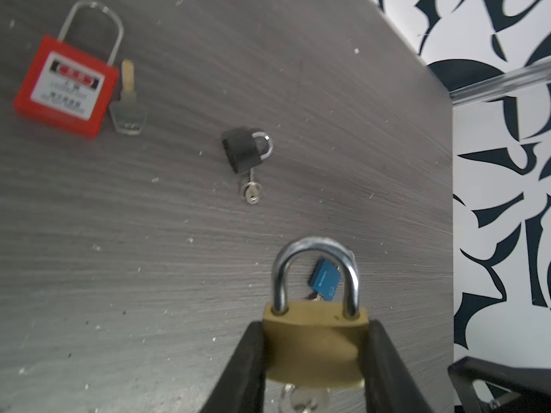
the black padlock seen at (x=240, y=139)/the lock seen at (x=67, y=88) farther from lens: The black padlock
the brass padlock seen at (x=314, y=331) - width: 34 mm
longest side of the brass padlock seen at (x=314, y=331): 48 mm
